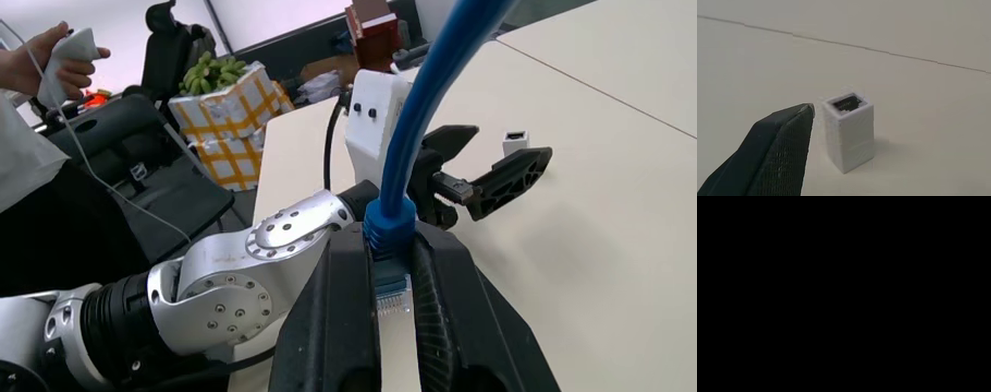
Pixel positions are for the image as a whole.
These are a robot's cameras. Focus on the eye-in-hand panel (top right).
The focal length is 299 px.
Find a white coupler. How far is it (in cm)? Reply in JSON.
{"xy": [848, 131], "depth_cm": 14.9}
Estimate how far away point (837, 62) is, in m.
0.267
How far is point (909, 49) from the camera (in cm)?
29.2
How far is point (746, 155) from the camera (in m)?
0.065
